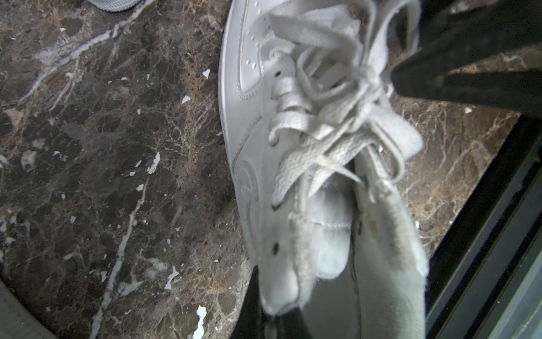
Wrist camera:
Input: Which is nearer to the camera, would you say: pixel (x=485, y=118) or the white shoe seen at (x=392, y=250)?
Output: white shoe seen at (x=392, y=250)
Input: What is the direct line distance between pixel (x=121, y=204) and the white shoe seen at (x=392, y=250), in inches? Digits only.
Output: 7.6
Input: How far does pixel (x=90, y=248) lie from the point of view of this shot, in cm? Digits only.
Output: 15.9
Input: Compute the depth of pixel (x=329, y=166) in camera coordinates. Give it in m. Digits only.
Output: 0.064
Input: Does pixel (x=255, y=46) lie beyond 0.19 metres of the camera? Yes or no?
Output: No
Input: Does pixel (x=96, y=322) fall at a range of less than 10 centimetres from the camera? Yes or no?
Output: No
